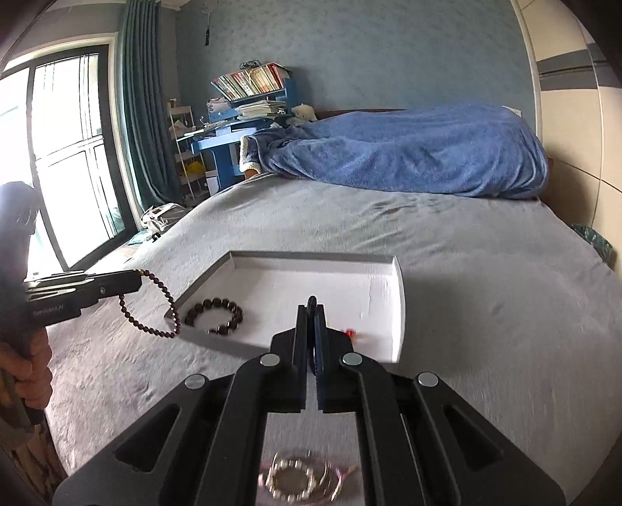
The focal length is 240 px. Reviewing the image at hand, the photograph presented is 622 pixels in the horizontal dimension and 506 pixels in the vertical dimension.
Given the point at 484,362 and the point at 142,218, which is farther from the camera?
the point at 142,218

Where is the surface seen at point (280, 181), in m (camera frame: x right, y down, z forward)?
(-0.121, -0.328, 1.028)

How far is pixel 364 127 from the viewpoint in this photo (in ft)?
3.407

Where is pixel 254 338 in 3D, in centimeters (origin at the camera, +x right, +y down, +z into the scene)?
(-6.7, 10.4, 28.2)

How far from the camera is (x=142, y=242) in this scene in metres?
1.545

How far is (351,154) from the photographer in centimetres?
94.1

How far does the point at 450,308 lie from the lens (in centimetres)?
28.4

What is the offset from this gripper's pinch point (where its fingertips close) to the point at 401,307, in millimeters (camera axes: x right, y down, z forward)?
(105, 23, 125)

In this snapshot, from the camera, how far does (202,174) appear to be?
208.0 cm

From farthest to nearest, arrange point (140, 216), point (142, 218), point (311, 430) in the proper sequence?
point (140, 216) → point (142, 218) → point (311, 430)

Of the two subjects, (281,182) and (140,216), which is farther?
(140,216)

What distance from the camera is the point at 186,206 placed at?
197.2 centimetres

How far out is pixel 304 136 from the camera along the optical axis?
46.91 inches

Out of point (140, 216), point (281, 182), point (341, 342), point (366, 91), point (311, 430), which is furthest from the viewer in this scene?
point (140, 216)

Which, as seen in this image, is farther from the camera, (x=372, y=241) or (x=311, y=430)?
(x=372, y=241)

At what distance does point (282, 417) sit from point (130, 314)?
1.082ft

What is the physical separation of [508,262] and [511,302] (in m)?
0.135

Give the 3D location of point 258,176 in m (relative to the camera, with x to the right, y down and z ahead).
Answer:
(-0.218, -0.347, 1.006)

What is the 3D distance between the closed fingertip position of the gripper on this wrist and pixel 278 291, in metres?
0.240

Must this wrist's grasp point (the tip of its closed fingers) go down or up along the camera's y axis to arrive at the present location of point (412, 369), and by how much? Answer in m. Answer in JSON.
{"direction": "down", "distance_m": 0.084}

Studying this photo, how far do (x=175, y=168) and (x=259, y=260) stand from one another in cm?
204.0

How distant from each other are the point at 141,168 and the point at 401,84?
2.116 m

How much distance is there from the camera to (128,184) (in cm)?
159.0

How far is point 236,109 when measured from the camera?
1211 millimetres

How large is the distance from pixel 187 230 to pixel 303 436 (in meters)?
0.622

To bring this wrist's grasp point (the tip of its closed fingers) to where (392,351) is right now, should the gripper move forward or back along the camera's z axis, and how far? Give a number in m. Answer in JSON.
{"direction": "forward", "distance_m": 0.110}

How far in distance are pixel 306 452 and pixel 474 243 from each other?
493mm
